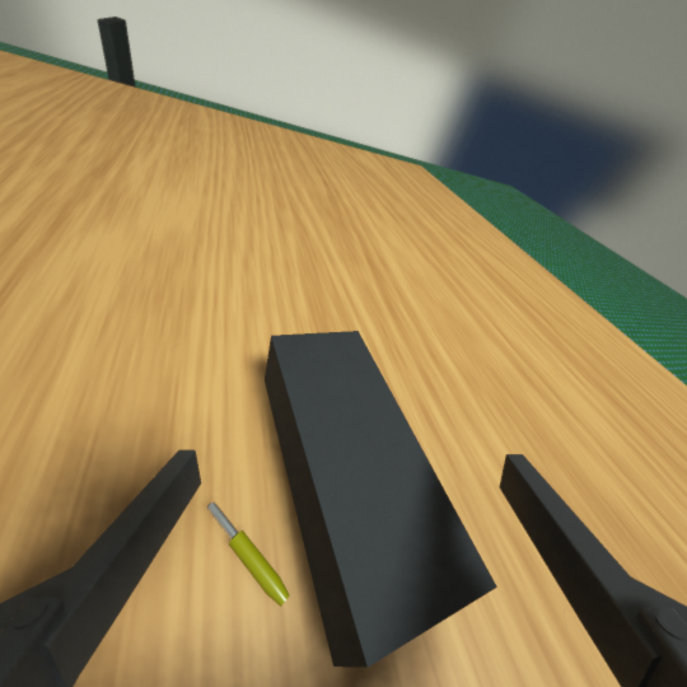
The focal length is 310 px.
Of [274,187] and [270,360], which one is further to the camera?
[274,187]

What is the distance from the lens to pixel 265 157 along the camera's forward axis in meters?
0.503

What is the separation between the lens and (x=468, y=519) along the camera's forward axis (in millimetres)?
162

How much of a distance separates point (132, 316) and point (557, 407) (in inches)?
12.81

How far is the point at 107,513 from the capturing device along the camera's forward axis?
12.4cm

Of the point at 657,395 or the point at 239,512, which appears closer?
the point at 239,512

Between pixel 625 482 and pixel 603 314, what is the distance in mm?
2630

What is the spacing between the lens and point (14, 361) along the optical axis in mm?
158

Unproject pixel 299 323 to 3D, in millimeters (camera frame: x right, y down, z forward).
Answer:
(-34, -15, 238)

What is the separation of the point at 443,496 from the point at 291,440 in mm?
70

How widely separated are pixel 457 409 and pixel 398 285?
15.3cm

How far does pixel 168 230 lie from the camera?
0.913 ft

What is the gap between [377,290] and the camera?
0.304 m

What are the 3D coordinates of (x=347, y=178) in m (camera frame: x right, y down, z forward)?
(0.008, -0.293, 0.546)

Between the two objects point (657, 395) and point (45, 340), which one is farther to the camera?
point (657, 395)

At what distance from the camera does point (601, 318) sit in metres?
0.413

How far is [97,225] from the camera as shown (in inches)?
10.06
